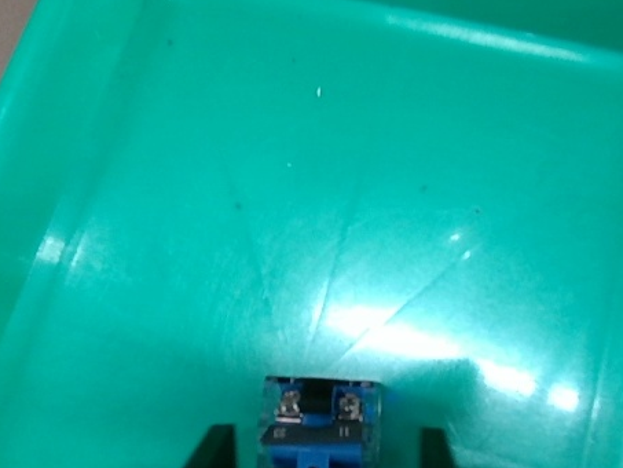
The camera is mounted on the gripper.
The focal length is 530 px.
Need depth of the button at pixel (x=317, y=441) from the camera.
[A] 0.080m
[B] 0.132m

B

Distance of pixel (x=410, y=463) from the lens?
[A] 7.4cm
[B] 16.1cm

B

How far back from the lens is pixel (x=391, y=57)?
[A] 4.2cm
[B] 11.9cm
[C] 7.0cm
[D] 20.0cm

D

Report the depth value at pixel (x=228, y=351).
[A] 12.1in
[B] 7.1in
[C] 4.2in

B

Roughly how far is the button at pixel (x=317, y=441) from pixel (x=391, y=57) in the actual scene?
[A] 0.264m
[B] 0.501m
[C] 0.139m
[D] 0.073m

C

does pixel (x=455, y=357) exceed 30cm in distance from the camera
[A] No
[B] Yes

A

